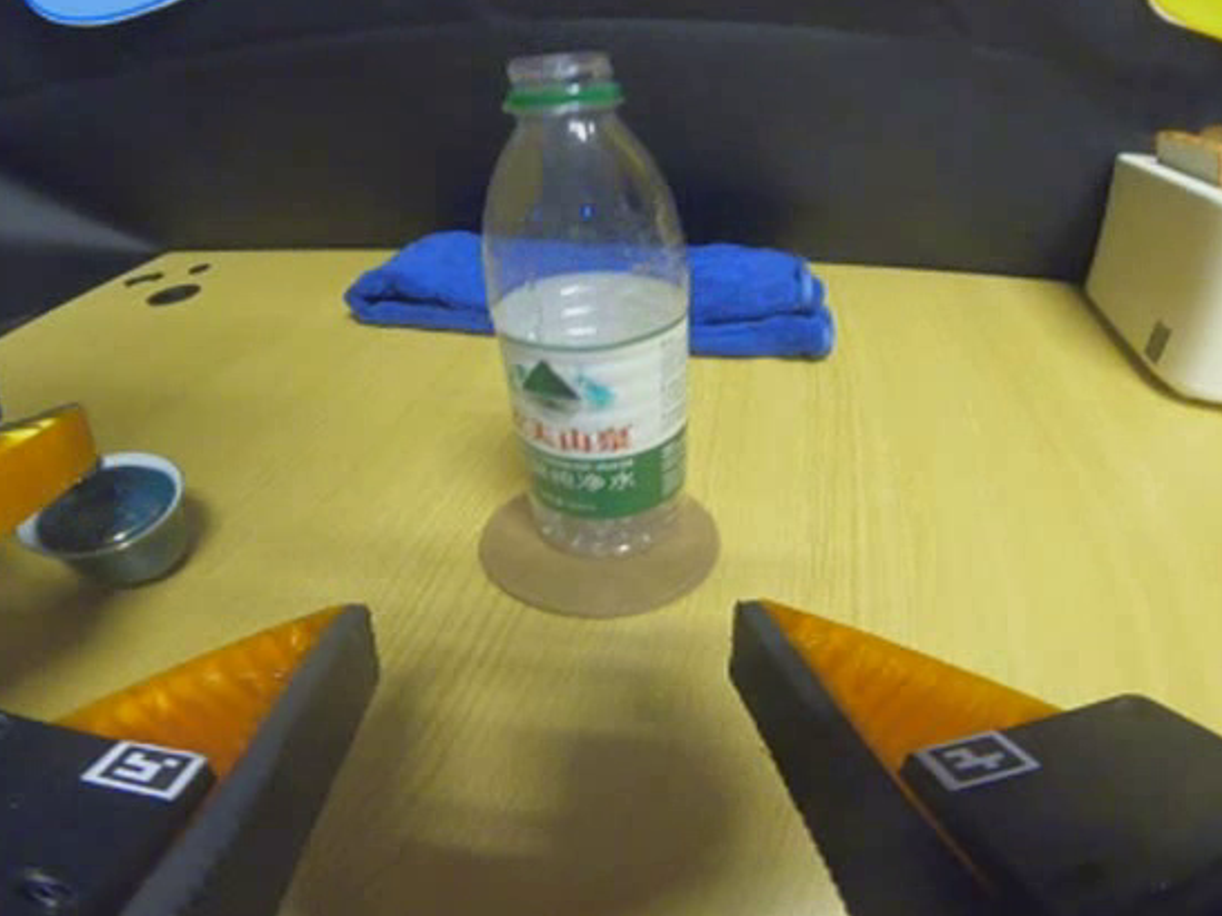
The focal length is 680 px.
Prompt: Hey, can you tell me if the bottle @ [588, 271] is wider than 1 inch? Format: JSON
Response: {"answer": true}

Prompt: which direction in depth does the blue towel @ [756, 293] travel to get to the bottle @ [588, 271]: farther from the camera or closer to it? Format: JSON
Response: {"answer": "closer"}

